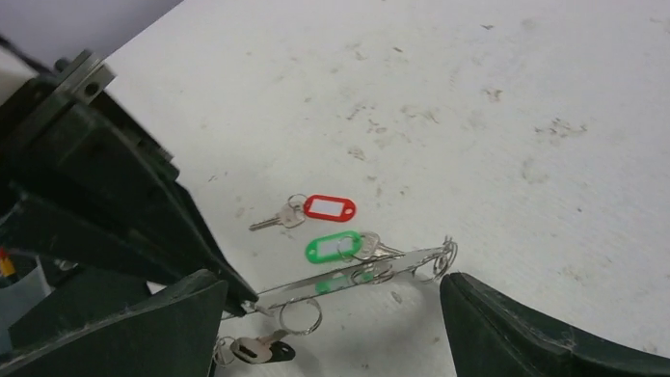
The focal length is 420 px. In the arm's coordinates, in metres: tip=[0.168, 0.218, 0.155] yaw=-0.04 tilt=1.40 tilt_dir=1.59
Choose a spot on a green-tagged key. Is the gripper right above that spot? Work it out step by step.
Green-tagged key: at (335, 247)
Spot straight below the gripper: (408, 368)
Gap right in the image ≈ -0.052 m
Gap up in the image ≈ 0.099 m
Image right, in the arm's axes = (cos(yaw), sin(yaw)) = (cos(-0.04), sin(-0.04)) = (0.999, -0.040)
Image up, in the arm's axes = (-sin(yaw), cos(yaw)) = (0.040, 0.999)
Move = gap right · image right + gap up · image up = -0.052 · (0.999, -0.040) + 0.099 · (0.040, 0.999) = (-0.048, 0.101) m
Goal = tip + move = (0.168, 0.218) + (-0.048, 0.101) = (0.120, 0.319) m
Distance to move = √((-0.048)² + 0.101²) = 0.112 m
Lined up (within 0.02 m)? 0.112 ≥ 0.02, so no
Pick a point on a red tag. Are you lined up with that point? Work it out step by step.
Red tag: at (329, 208)
Spot straight below the gripper: (408, 368)
Gap right in the image ≈ -0.059 m
Gap up in the image ≈ 0.139 m
Image right, in the arm's axes = (cos(yaw), sin(yaw)) = (cos(-0.04), sin(-0.04)) = (0.999, -0.040)
Image up, in the arm's axes = (-sin(yaw), cos(yaw)) = (0.040, 0.999)
Move = gap right · image right + gap up · image up = -0.059 · (0.999, -0.040) + 0.139 · (0.040, 0.999) = (-0.053, 0.141) m
Goal = tip + move = (0.168, 0.218) + (-0.053, 0.141) = (0.115, 0.359) m
Distance to move = √((-0.053)² + 0.141²) = 0.151 m
Lined up (within 0.02 m)? 0.151 ≥ 0.02, so no
